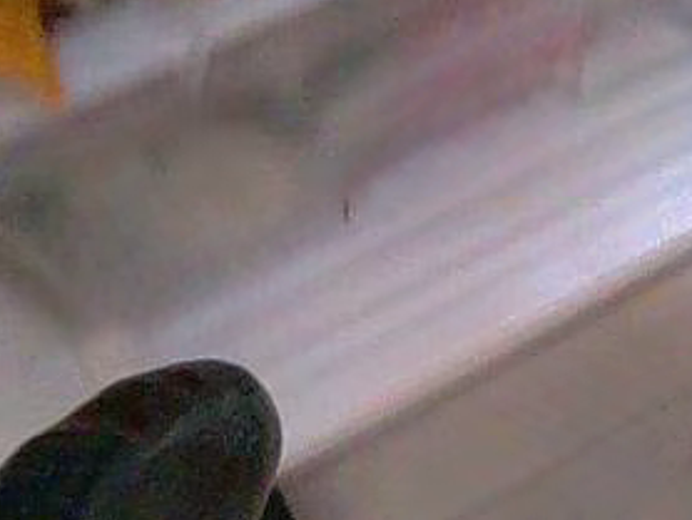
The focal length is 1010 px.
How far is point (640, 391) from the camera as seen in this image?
2.434 ft

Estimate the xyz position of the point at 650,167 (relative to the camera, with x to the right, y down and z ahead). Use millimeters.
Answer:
(219, -67, 697)

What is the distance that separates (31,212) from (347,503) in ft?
1.071

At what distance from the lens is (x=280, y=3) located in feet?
1.424

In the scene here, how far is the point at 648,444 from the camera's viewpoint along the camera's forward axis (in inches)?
28.80

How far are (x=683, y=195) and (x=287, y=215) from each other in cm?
27.9

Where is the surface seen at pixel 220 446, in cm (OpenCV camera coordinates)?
(-1.1, 1.7, 9.2)

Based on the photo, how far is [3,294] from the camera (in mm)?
549

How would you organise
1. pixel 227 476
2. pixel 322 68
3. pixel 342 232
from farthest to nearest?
pixel 342 232 > pixel 322 68 > pixel 227 476

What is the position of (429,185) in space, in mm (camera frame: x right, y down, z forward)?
(59, -52, 700)

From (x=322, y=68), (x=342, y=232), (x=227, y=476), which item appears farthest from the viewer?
(x=342, y=232)

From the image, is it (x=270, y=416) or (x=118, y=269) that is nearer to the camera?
(x=270, y=416)

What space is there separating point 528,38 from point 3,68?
0.320 meters

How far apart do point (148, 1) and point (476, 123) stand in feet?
1.004

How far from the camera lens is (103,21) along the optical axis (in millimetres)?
436

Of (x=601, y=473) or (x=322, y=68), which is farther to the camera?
(x=601, y=473)

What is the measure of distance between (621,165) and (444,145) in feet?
0.420

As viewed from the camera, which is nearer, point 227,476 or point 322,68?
point 227,476

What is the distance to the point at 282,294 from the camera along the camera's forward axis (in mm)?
689

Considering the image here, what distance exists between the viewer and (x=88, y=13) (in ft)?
1.430

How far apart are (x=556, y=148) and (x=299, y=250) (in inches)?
7.67

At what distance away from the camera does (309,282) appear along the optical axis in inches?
27.14

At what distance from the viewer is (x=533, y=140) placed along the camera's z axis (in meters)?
0.705
